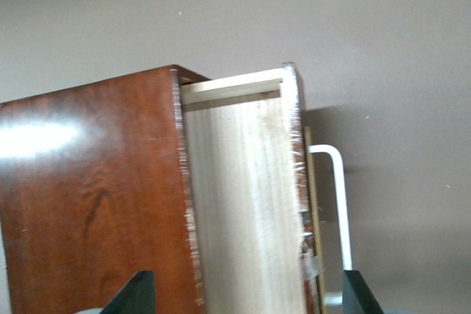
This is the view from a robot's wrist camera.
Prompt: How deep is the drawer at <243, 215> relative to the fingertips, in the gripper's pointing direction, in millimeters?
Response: Looks like 183 mm.

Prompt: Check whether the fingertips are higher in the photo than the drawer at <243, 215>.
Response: No.

